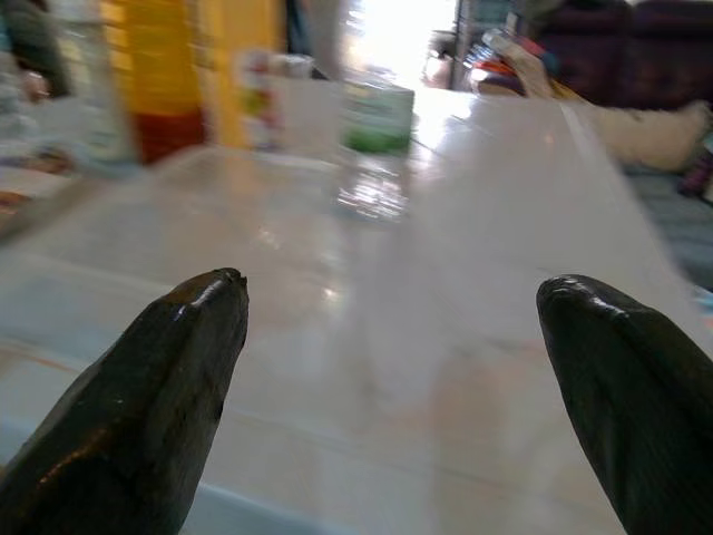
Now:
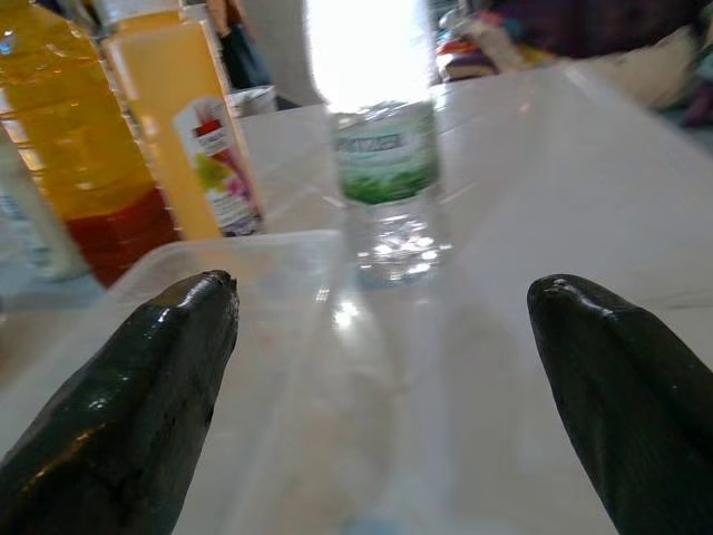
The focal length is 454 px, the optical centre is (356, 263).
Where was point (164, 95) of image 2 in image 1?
[231, 36]
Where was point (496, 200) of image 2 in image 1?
[462, 183]
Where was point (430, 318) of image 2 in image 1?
[379, 243]
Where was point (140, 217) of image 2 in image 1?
[188, 126]
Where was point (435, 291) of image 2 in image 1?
[390, 229]
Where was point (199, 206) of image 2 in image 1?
[235, 124]
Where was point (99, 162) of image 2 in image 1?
[169, 75]
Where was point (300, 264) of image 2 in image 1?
[298, 189]
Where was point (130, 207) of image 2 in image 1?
[182, 116]
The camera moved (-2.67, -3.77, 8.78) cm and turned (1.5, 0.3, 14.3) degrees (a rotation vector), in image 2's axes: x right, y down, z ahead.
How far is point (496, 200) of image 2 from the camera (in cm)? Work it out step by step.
In image 1: (462, 183)
Lens distortion: small
Without the rotation = (462, 183) rotated by (-1.5, -0.3, -14.3) degrees = (438, 172)
Parallax in x = 438 - 496 = -58 px
Pixels from centre = 438 - 356 = 82 px
Depth = (focal length × move right - pixels from centre × move ahead) / parallax = (454 × (-2.67) - 82 × 8.78) / (-58) = (-1212.18 - 719.96) / (-58) = -1932.14 / (-58) = 33.3 cm
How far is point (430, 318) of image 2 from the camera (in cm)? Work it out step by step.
In image 1: (379, 243)
Lens distortion: small
Without the rotation = (379, 243) rotated by (-1.5, -0.3, -14.3) degrees = (372, 250)
Parallax in y = 250 - 318 = -68 px
Pixels from centre = 250 - 263 = -13 px
Depth = (focal length × move down - pixels from centre × move ahead) / parallax = (454 × (-3.77) - (-13) × 8.78) / (-68) = (-1711.58 - (-114.14)) / (-68) = -1597.44 / (-68) = 23.5 cm
